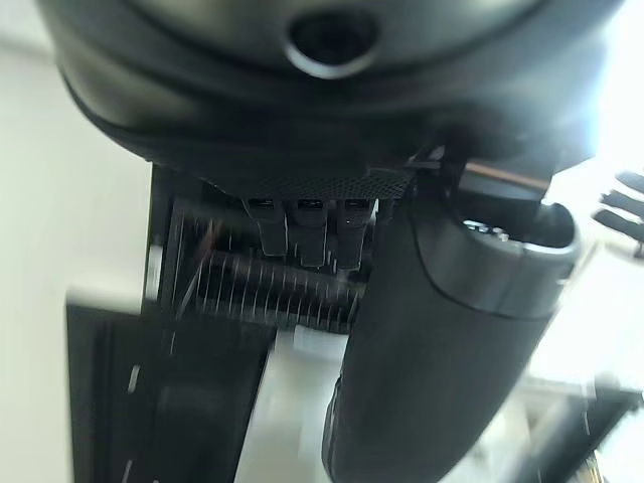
From this vantage point, how far off is point 156,103?
a. 8.8 cm
b. 5.2 cm
c. 3.1 cm
b
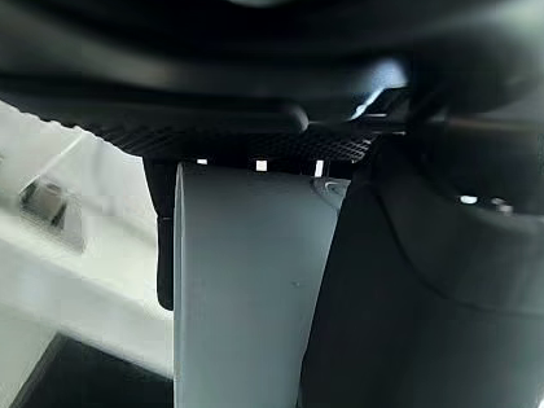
From this vantage point, how far off is point 233,317?
a. 35.3 cm
b. 18.2 cm
c. 9.4 cm
d. 4.8 cm
c
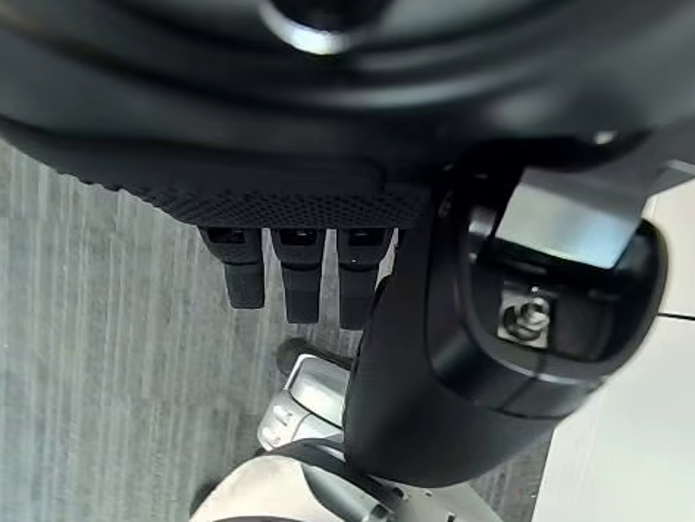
From this vantage point, how far off is point 263,36?
a. 5.0 cm
b. 9.2 cm
a
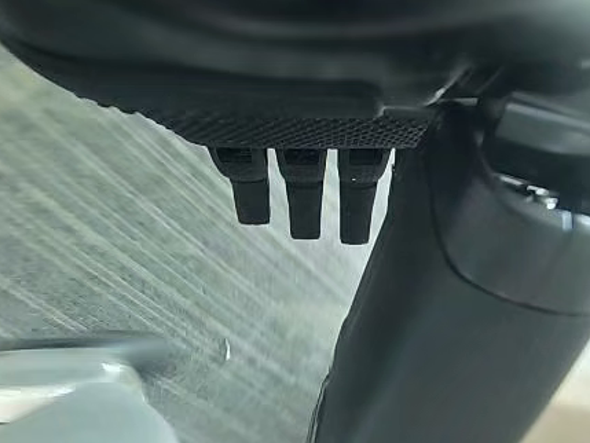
From this vantage point, how far off is point 187,102?
a. 11.0 cm
b. 6.7 cm
c. 4.1 cm
b
